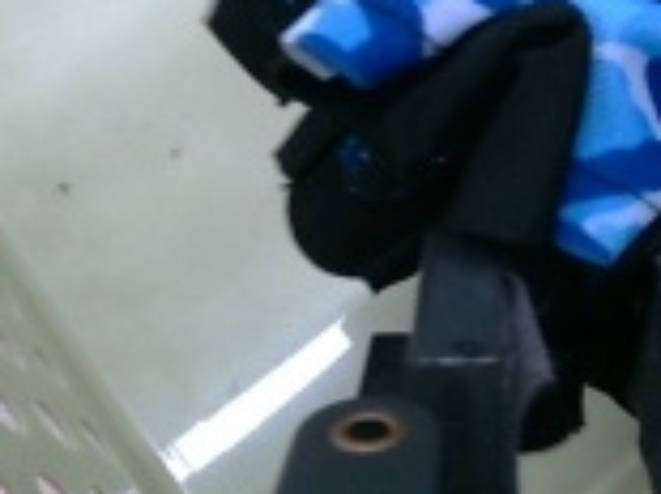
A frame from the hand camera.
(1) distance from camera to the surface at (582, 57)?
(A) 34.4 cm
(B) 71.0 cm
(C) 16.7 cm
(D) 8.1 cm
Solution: (D)
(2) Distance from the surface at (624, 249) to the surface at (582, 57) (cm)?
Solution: 2.0 cm
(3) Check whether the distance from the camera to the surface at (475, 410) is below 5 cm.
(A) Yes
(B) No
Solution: (B)
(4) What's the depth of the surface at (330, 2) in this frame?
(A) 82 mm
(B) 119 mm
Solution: (A)
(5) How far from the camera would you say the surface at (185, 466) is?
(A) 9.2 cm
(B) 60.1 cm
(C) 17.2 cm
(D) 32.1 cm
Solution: (C)
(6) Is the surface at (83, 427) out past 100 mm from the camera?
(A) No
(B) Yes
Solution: (B)
